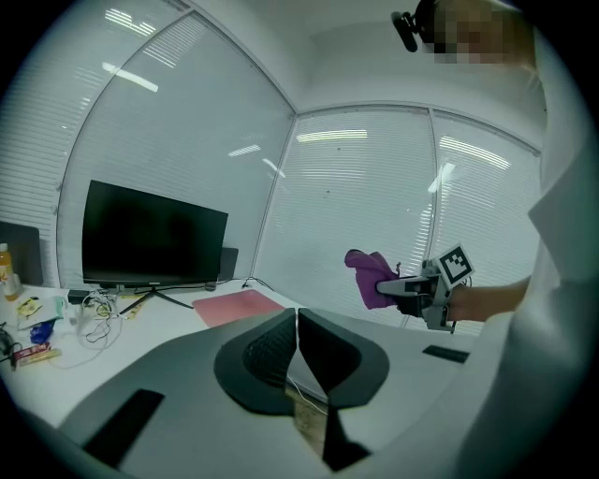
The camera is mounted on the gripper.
which farther the spot at 228,314 or the spot at 367,166 = The spot at 367,166
depth separation the spot at 256,148 to the spot at 276,158 = 199 millimeters
less depth (the spot at 247,133 vs the spot at 410,195) = The spot at 410,195
camera depth of the spot at 322,202 = 969 millimeters
straight-line distance the spot at 256,148 to the spot at 228,314 = 1103 millimeters
Euclidean the spot at 247,133–the spot at 276,158 = 350 millimeters
